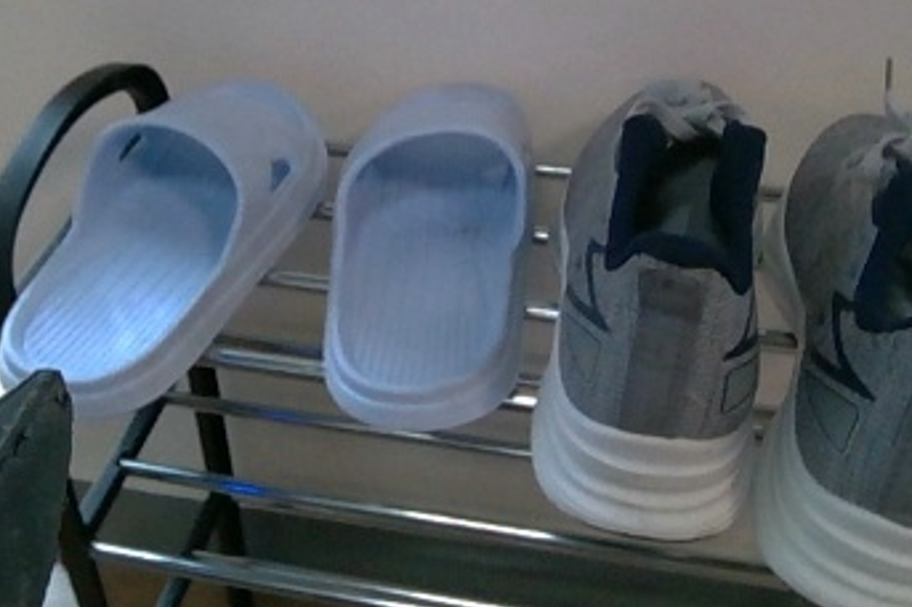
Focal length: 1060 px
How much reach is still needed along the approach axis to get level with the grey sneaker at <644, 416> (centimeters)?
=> 19.4 cm.
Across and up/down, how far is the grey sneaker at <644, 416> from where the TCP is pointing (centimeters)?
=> 6.6 cm to the right, 18.3 cm down.
